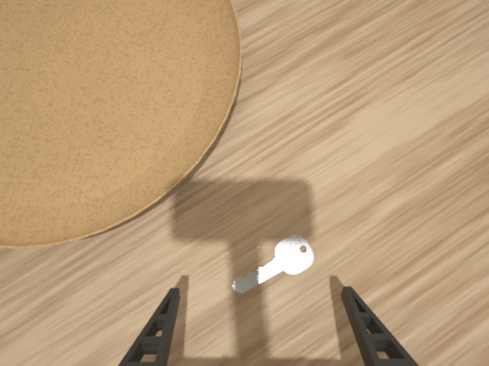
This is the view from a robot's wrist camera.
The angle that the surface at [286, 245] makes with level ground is 0°.
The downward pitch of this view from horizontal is 75°.
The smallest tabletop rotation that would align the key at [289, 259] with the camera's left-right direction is 28°.
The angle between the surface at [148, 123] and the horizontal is 0°.
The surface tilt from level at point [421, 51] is 0°.
